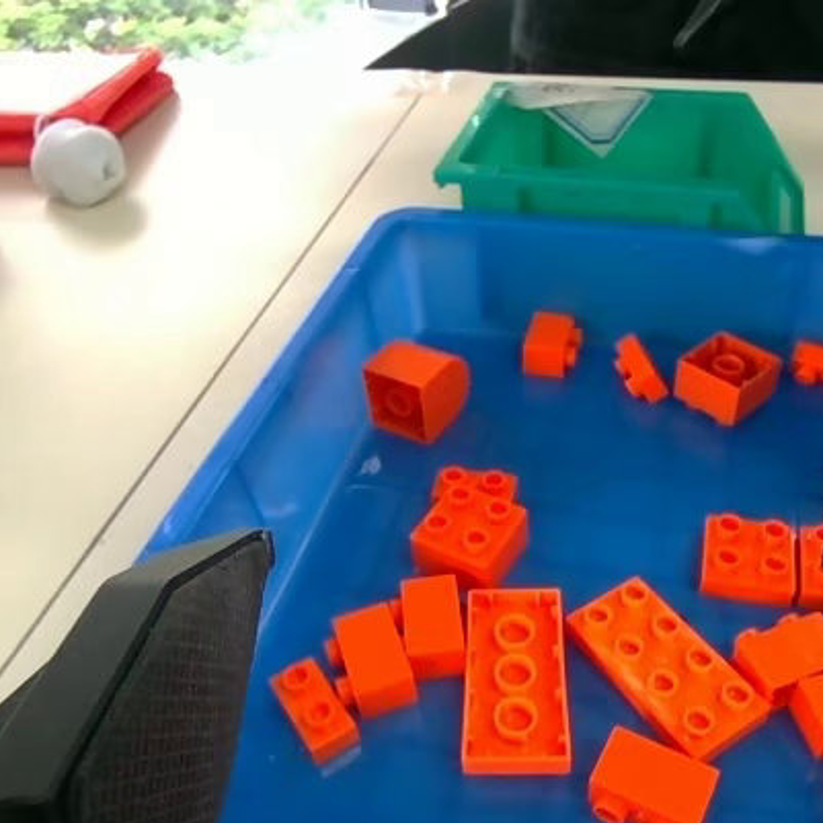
> How far does the camera sit from the orange brick near (514, 688)? [meters]
0.232
> How much jaw opening does the orange brick near (514, 688) require? [meters]
0.030
